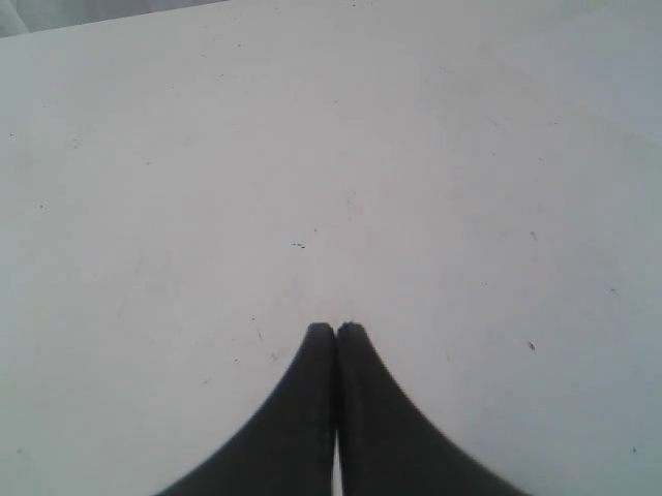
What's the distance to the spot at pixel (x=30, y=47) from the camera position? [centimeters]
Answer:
62.1 centimeters
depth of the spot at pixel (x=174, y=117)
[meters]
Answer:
0.460 meters
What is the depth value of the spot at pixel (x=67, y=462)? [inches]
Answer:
10.0 inches
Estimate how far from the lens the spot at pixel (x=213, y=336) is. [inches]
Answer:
11.5 inches
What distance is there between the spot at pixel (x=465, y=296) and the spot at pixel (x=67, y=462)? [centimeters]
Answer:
22.3 centimeters
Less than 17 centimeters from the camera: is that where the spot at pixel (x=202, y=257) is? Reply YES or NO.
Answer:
NO
